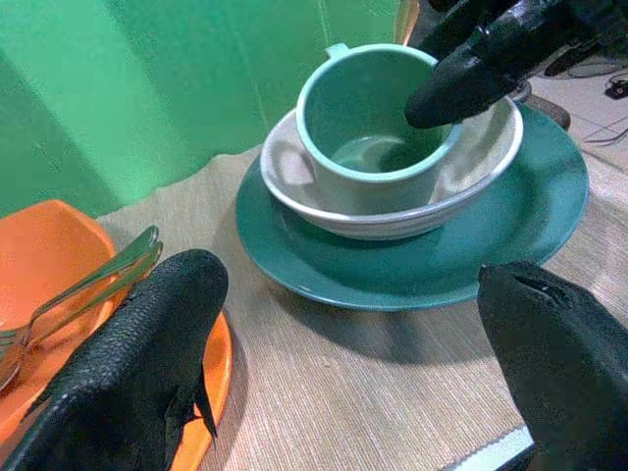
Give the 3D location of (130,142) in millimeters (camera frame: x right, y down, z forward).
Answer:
(-162, -80, 346)

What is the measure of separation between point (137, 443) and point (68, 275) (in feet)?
0.861

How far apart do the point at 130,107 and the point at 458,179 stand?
26.6 centimetres

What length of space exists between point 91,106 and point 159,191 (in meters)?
0.093

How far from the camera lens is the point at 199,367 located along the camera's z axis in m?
0.086

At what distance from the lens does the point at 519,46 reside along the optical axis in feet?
0.485

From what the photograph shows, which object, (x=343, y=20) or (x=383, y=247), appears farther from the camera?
(x=343, y=20)

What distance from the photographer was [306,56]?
1.196 ft

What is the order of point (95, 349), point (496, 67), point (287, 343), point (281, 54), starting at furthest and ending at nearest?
point (281, 54) → point (287, 343) → point (496, 67) → point (95, 349)

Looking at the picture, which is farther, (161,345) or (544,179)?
(544,179)

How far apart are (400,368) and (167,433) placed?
0.529 ft

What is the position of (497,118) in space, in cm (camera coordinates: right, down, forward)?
(10.8, -7.0, 23.8)

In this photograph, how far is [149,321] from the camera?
2.66 inches

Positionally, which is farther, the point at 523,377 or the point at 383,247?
the point at 383,247

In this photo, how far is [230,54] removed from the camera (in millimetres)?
336

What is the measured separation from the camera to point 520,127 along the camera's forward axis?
218mm

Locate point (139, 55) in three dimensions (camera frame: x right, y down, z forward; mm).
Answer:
(-138, -140, 310)

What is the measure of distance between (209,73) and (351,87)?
0.166 meters

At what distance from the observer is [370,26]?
0.372 m

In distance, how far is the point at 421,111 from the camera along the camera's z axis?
0.609 ft

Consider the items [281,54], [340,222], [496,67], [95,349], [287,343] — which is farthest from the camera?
[281,54]

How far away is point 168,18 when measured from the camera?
0.995ft

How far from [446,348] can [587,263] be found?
9.7cm
